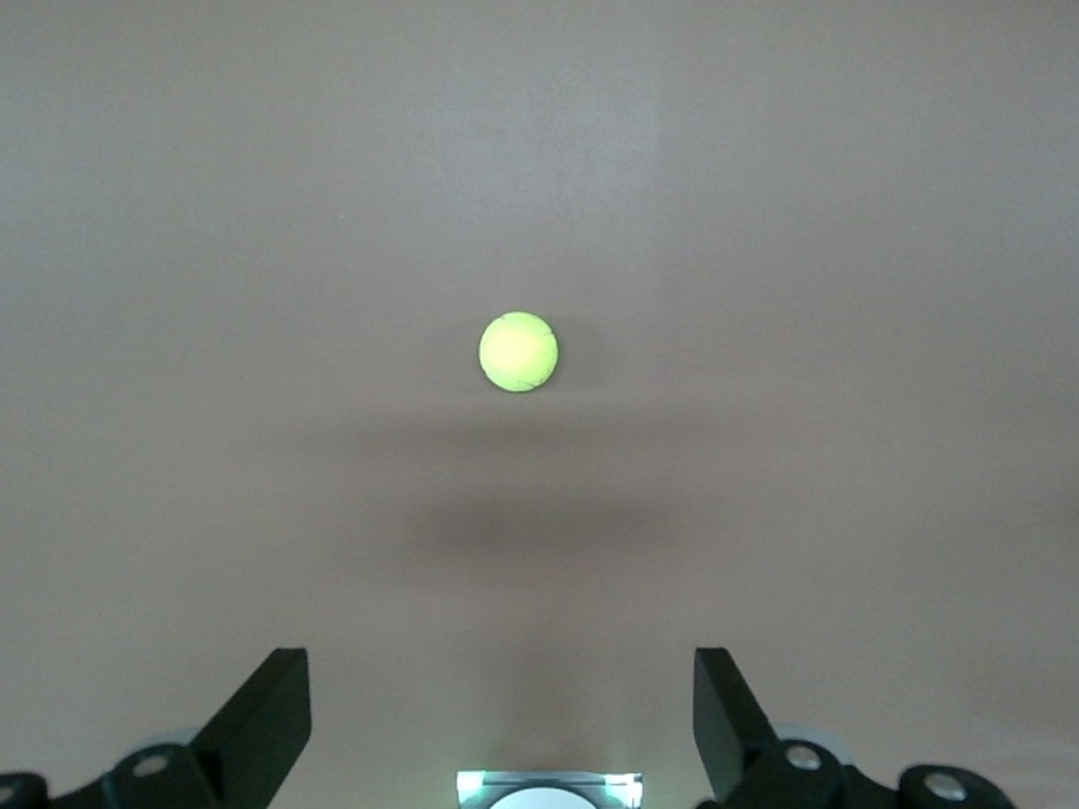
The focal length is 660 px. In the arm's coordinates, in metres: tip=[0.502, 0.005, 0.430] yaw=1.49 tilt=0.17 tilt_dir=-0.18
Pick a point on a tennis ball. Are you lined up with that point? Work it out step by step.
Tennis ball: pixel (518, 346)
Where the gripper would land: (539, 369)
Offset right in the picture ≈ -0.017 m
Offset up in the picture ≈ 0.020 m
Picture right, in the arm's axes = (cos(yaw), sin(yaw)) = (cos(1.49), sin(1.49)) = (0.081, 0.997)
Picture up, in the arm's axes = (-sin(yaw), cos(yaw)) = (-0.997, 0.081)
Move = offset right × picture right + offset up × picture up = -0.017 × (0.081, 0.997) + 0.020 × (-0.997, 0.081) = (-0.021, -0.015) m
Goal = tip + move = (0.502, 0.005) + (-0.021, -0.015) = (0.481, -0.010) m
Distance to move = √((-0.021)² + (-0.015)²) = 0.026 m
Lined up (within 0.02 m)? 0.026 ≥ 0.02, so no
